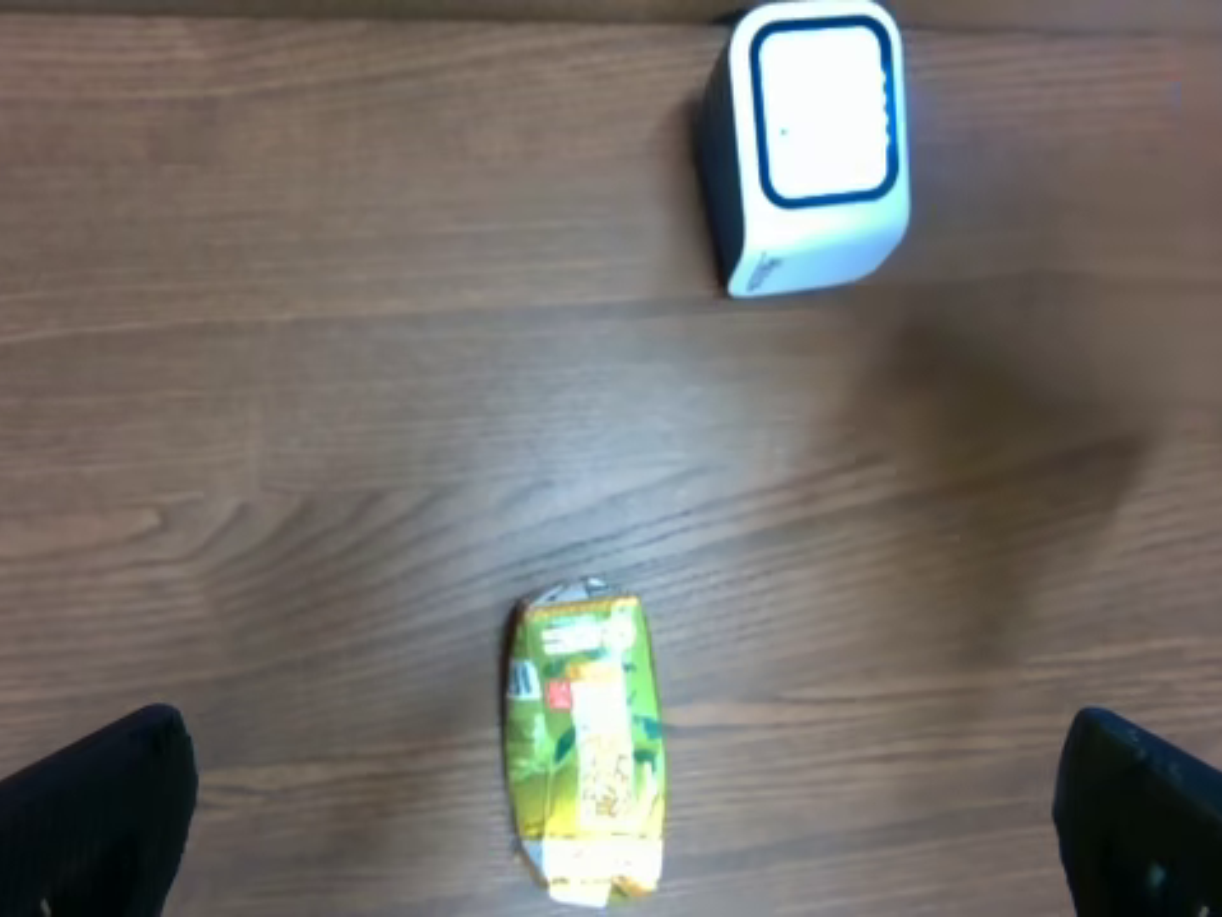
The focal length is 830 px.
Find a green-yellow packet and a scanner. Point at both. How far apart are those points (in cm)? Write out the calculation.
Green-yellow packet: pixel (589, 747), depth ≈ 37.1 cm
Scanner: pixel (818, 141), depth ≈ 39.0 cm
Gap in the image plane ≈ 30.0 cm
Depth gap = 39.0 − 37.1 = 1.9 cm
Straight-line distance = √(gap in the image plane² + depth gap²) = √(30.0² + 1.9²) = 30.1 cm
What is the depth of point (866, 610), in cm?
44.0
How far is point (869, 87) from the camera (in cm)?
39.1
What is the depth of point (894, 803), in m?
0.43
